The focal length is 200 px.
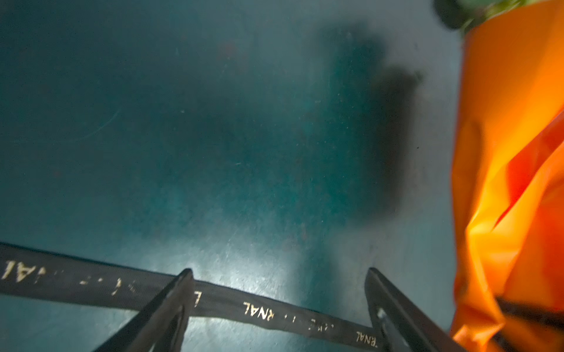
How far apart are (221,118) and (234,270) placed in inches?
5.03

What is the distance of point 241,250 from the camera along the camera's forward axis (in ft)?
0.592

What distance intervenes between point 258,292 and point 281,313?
0.117ft

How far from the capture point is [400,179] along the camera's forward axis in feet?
0.948

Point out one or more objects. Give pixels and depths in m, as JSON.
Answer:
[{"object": "ribbon", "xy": [259, 311], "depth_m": 0.188}]

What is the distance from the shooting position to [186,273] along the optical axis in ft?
0.292

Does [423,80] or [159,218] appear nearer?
[159,218]

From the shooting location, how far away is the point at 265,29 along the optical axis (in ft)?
0.633

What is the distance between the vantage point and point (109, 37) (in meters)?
0.139

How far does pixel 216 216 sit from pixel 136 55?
13.0cm

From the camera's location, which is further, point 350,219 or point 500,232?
point 350,219

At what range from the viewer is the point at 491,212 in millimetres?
148

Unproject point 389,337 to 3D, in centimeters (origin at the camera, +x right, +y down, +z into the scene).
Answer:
(4.4, 6.3, 7.9)

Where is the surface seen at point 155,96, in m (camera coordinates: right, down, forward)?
(-0.096, -0.054, 0.152)

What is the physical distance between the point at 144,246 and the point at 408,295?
35.2cm

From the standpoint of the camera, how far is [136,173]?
146mm

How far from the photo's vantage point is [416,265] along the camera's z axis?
30.6 centimetres

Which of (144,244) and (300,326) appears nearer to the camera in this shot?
(144,244)
